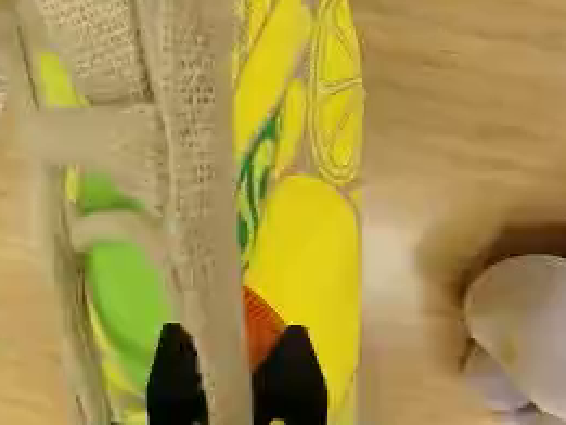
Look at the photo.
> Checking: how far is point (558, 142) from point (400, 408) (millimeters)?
Around 240 millimeters, point to point.
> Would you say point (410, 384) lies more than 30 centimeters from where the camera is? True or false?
True
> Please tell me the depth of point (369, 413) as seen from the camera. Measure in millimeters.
Estimated at 436 millimeters.
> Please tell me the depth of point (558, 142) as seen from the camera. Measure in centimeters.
Close to 39.7 centimeters.
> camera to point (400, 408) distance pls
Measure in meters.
Point (400, 408) sits about 0.438 meters away.
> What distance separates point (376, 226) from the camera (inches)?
Point (376, 226) sits about 15.8 inches away.
